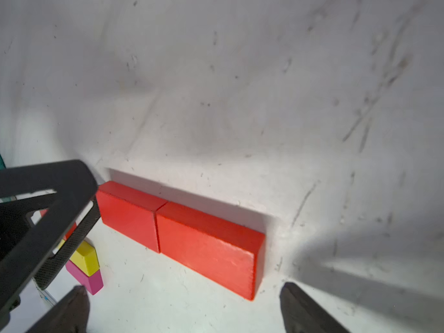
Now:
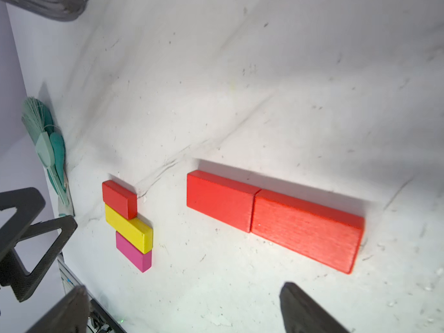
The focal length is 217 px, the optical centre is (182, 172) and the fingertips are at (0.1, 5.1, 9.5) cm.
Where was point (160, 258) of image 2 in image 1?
[108, 278]
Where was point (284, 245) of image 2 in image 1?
[192, 268]
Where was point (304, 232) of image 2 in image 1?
[205, 253]
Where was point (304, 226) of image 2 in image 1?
[204, 247]
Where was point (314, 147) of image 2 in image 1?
[213, 153]
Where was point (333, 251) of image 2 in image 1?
[234, 275]
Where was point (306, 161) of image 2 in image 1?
[208, 170]
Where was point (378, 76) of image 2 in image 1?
[258, 61]
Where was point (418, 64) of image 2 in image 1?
[297, 37]
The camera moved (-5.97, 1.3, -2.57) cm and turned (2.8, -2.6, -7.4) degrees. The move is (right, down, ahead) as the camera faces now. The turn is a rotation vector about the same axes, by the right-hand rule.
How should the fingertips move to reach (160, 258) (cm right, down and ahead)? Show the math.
Match in image 1: (108, 278)
Lens distortion: small
Without the rotation = (108, 278) rotated by (-2.8, 2.6, 7.4) degrees = (103, 280)
Parallax in x = 103 − 160 = -57 px
Pixels from centre = 103 − 182 = -79 px
Depth = (focal length × move right − pixels from centre × move ahead) / parallax = (217 × (-5.97) − (-79) × (-2.57)) / (-57) = (-1295.49 − 203.03) / (-57) = -1498.52 / (-57) = 26.3 cm
Right of the camera ≈ -2.6 cm
Down from the camera ≈ 9.7 cm
Offset = (right, down, depth) − fingertips = (-2.6, 9.7, 26.3) − (0.1, 5.1, 9.5) = (-2.7, 4.6, 16.8) cm
Between the fingers? no
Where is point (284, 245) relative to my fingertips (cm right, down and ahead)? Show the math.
Match in image 1: (192, 268)
Lens distortion: small
Without the rotation = (192, 268) rotated by (-2.8, 2.6, 7.4) degrees = (189, 282)
Parallax in x = 189 − 284 = -95 px
Pixels from centre = 189 − 182 = 7 px
Depth = (focal length × move right − pixels from centre × move ahead) / parallax = (217 × (-5.97) − 7 × (-2.57)) / (-95) = (-1295.49 − (-17.99)) / (-95) = -1277.5 / (-95) = 13.4 cm
Right of the camera ≈ 6.4 cm
Down from the camera ≈ 4.2 cm
Offset = (right, down, depth) − fingertips = (6.4, 4.2, 13.4) − (0.1, 5.1, 9.5) = (6.3, -0.9, 3.9) cm
Between the fingers? no
